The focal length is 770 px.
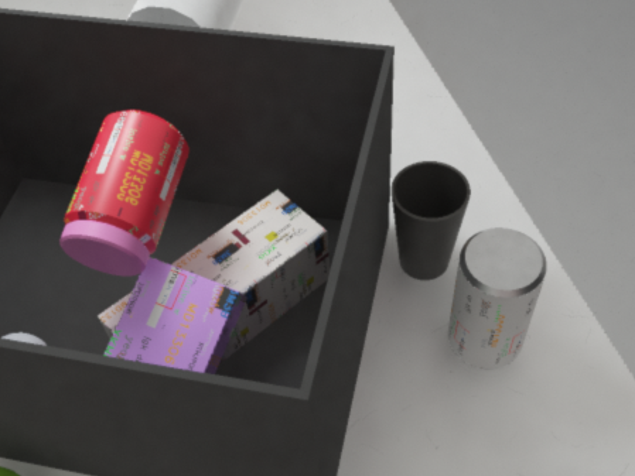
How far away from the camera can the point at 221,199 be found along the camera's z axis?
31.02 inches

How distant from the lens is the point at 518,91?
79.16 inches

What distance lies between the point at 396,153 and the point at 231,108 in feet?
0.719

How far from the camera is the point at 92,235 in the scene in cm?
55.2

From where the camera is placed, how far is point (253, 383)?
0.429 m

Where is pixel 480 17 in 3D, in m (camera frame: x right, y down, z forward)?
(0.457, -0.620, 2.199)

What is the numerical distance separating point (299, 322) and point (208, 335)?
0.145 m

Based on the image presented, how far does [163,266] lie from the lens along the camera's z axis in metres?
0.594

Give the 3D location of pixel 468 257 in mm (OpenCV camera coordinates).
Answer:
(116, 15, 592)

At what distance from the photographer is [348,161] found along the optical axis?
70.1 centimetres

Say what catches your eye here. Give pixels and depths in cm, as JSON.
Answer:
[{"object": "cup", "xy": [427, 199], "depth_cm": 71.1}, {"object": "can", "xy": [495, 297], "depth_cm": 57.5}, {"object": "box", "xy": [176, 319], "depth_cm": 58.1}, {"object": "jar", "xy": [125, 194], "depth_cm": 56.6}]

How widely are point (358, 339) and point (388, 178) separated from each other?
151 mm

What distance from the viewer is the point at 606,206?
176.5 centimetres

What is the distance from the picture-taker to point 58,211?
80.2 cm
